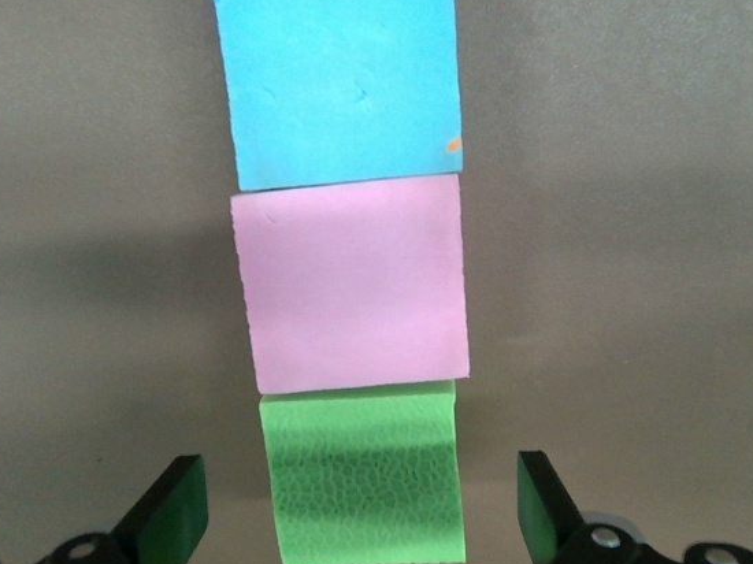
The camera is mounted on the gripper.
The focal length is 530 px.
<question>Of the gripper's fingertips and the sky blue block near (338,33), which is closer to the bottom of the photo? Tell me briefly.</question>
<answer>The gripper's fingertips are nearer the bottom of the photo than the sky blue block near (338,33).</answer>
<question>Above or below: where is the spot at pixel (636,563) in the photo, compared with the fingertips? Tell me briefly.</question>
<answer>In the photo, the spot at pixel (636,563) is below the fingertips.</answer>
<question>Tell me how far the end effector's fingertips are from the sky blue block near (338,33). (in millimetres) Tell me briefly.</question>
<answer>Measured at the fingertips, my distance to the sky blue block near (338,33) is 123 millimetres.</answer>
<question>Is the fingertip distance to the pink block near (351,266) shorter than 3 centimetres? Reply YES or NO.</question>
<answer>NO</answer>
